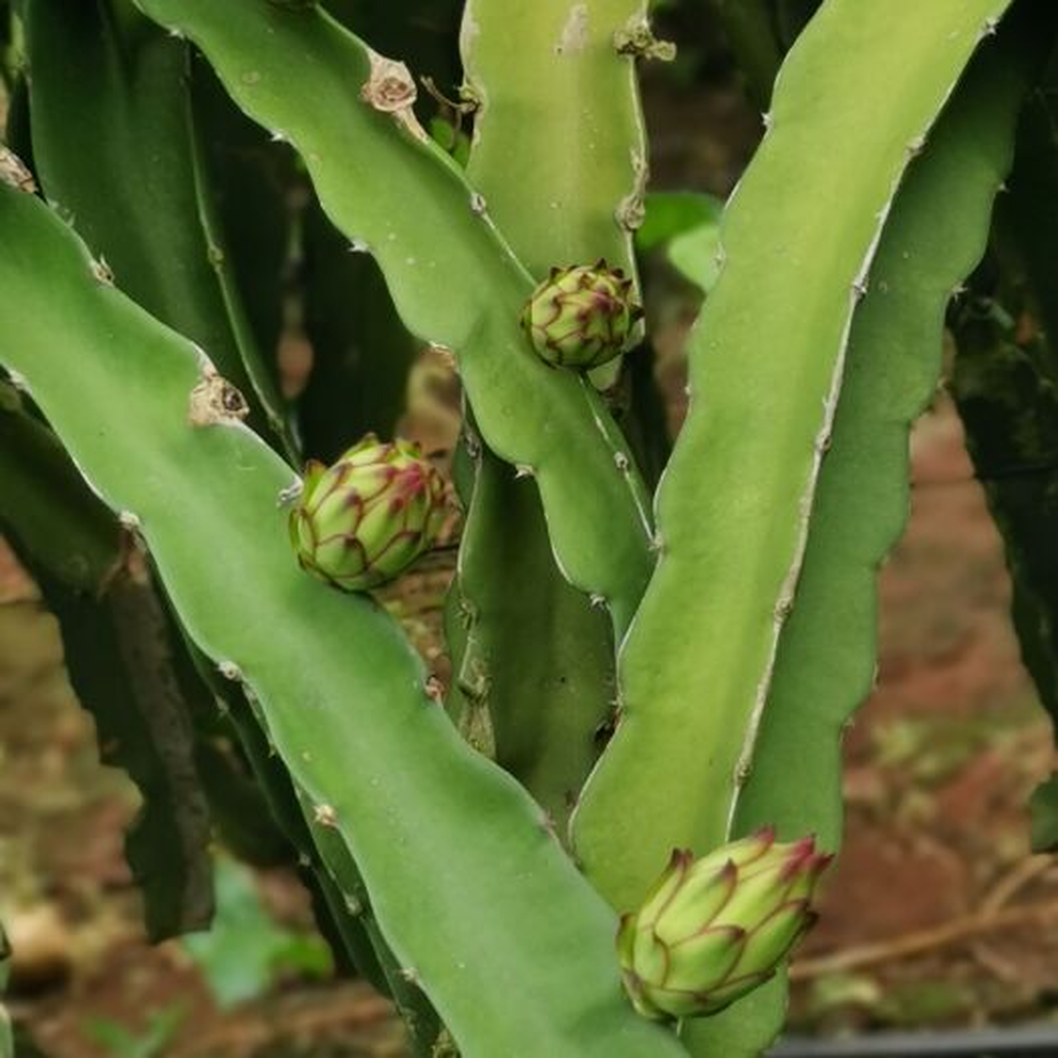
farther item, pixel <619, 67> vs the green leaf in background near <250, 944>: the green leaf in background near <250, 944>
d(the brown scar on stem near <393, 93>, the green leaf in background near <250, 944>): 0.88 meters
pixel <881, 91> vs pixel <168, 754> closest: pixel <881, 91>
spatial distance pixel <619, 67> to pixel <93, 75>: 0.15 meters
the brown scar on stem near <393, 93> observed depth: 0.85 meters
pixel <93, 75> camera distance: 0.91 meters
